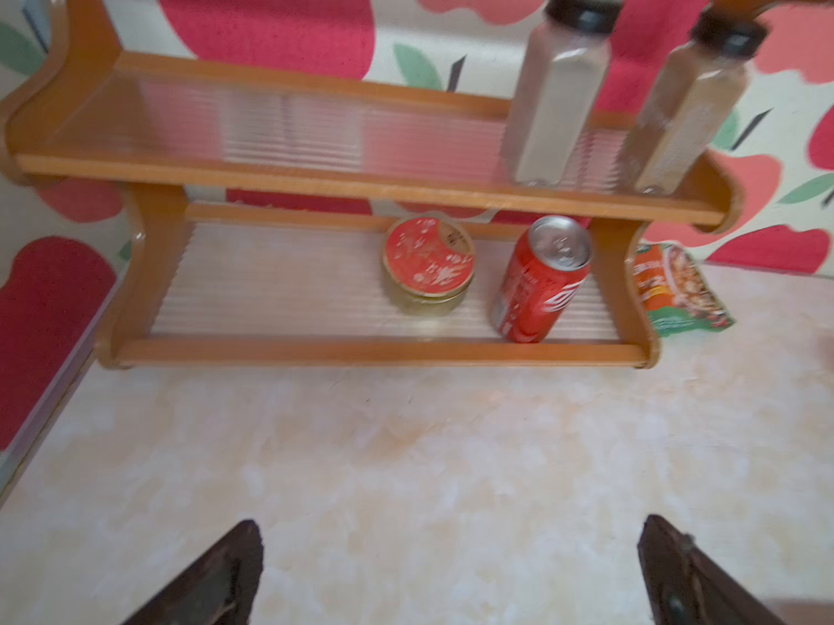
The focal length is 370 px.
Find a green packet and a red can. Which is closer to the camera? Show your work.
Green packet: at (681, 305), depth ≈ 41.8 cm
Red can: at (548, 270), depth ≈ 29.0 cm
Compare the depths: 29.0 < 41.8
Answer: red can
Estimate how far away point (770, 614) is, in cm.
6.4
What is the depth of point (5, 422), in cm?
30.5
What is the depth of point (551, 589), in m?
0.267
